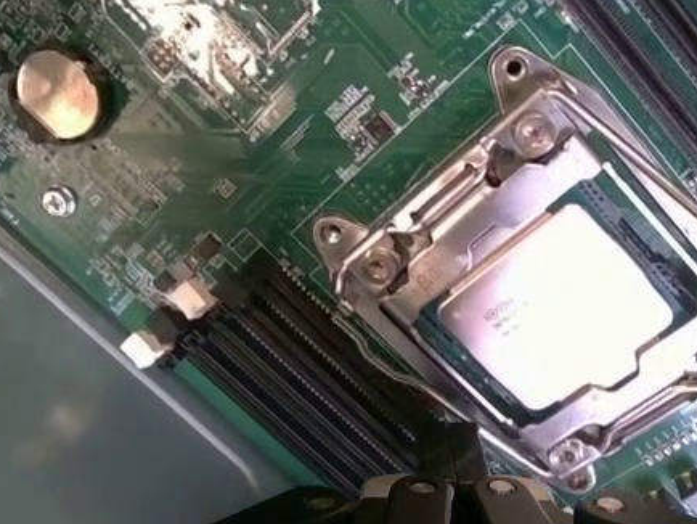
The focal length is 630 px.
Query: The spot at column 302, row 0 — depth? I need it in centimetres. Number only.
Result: 13
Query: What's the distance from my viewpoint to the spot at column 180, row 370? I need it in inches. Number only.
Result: 7
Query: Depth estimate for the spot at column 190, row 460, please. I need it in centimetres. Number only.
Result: 17
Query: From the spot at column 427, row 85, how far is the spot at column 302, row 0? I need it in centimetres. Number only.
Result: 3
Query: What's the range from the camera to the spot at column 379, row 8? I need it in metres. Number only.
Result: 0.13
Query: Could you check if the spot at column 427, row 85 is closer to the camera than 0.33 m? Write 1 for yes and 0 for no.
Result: 1
